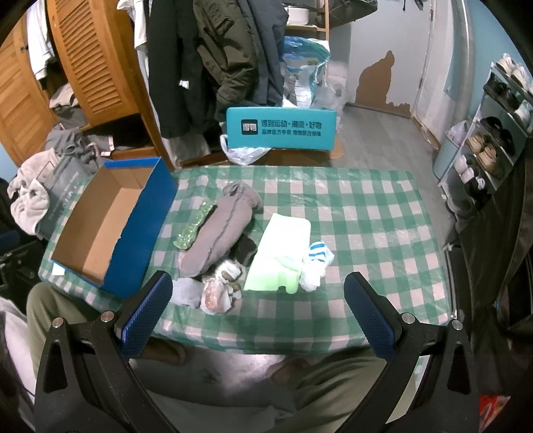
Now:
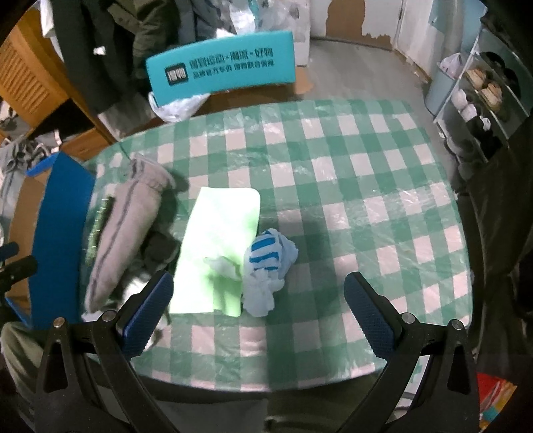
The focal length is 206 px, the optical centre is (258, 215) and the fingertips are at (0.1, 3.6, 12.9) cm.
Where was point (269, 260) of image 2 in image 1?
[321, 255]
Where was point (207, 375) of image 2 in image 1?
[269, 332]
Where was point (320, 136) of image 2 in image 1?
[349, 193]
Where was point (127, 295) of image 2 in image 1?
[219, 271]
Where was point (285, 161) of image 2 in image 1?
[327, 206]
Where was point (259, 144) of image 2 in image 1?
[311, 192]
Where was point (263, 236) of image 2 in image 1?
[317, 242]
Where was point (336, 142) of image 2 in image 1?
[359, 197]
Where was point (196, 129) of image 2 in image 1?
[270, 174]
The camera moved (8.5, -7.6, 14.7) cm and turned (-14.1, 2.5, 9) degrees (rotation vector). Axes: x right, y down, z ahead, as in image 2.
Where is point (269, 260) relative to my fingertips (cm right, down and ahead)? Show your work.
Same point in image 1: (321, 255)
Lens distortion: small
Corrected for the turn = (321, 255) rotated by (14.1, -2.5, -9) degrees = (312, 194)
Disparity in y = 194 - 260 = -66 px
Pixels from centre = 194 - 215 = -21 px
Depth = (focal length * move down - pixels from centre * move ahead) / disparity = (206 * (-7.6) - (-21) * 14.7) / (-66) = (-1565.6 - (-308.7)) / (-66) = -1256.9 / (-66) = 19.0 cm
Right of the camera = (x - centre x) * depth / focal length = (269 - 258) * 19.0 / 206 = 1.0 cm
Down from the camera = (y - centre y) * depth / focal length = (260 - 215) * 19.0 / 206 = 4.2 cm
From the fingertips = (right, down, depth) - fingertips = (1.0, 4.2, 19.0) - (0.1, 3.6, 12.9) = (0.9, 0.6, 6.1) cm
Between the fingers? no
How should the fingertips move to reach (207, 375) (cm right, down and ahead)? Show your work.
Same point in image 1: (269, 332)
Lens distortion: too large to triangulate
Depth by eye: about 17.8 cm
Right of the camera: about -5.8 cm
Down from the camera: about 18.3 cm
From the fingertips = (right, down, depth) - fingertips = (-5.8, 18.3, 17.8) - (0.1, 3.6, 12.9) = (-5.9, 14.7, 4.9) cm
Between the fingers? no
